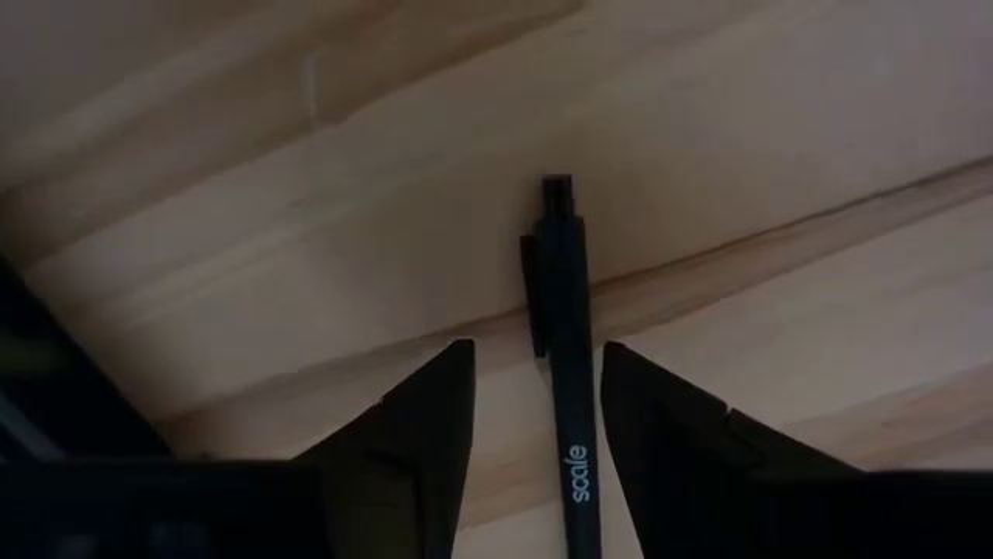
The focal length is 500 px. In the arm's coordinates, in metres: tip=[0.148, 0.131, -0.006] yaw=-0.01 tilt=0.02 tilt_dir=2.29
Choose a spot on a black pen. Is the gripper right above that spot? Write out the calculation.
Black pen: at (565, 357)
Spot straight below the gripper: (544, 356)
Gap right in the image ~ 0.005 m
Gap up in the image ~ 0.000 m
Image right, in the arm's axes = (cos(yaw), sin(yaw)) = (cos(-0.01), sin(-0.01)) = (1.000, -0.010)
Image up, in the arm's axes = (-sin(yaw), cos(yaw)) = (0.010, 1.000)
Move = gap right * image right + gap up * image up = 0.005 * (1.000, -0.010) + 0.000 * (0.010, 1.000) = (0.005, 0.000) m
New position = tip + move = (0.148, 0.131) + (0.005, 0.000) = (0.153, 0.131) m
Length of the move = sqrt(0.005**2 + 0.000**2) = 0.005 m
Lined up (within 0.02 m)? 0.005 < 0.02, so yes
